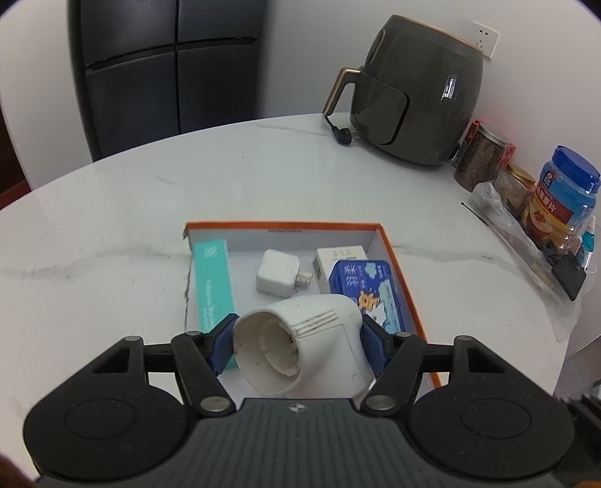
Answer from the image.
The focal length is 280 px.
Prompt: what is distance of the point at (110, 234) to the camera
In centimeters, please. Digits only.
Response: 31.9

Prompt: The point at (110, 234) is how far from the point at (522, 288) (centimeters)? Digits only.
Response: 65.5

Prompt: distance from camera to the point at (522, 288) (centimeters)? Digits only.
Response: 37.7

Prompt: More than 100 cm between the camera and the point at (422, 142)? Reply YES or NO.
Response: NO

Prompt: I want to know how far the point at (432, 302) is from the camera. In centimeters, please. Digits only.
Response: 33.0

